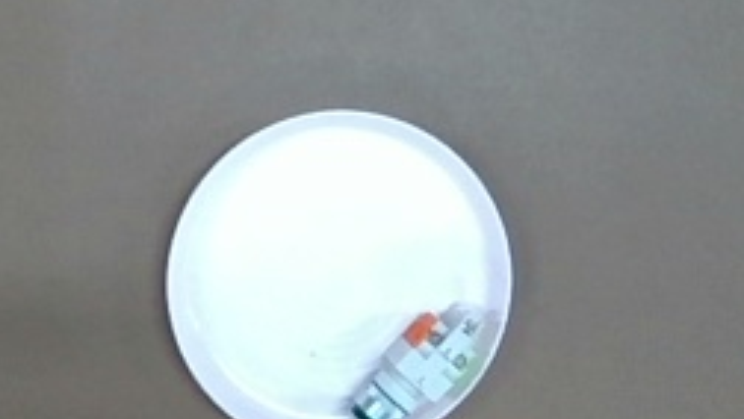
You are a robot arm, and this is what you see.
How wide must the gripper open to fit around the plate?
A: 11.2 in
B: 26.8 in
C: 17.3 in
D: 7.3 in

D

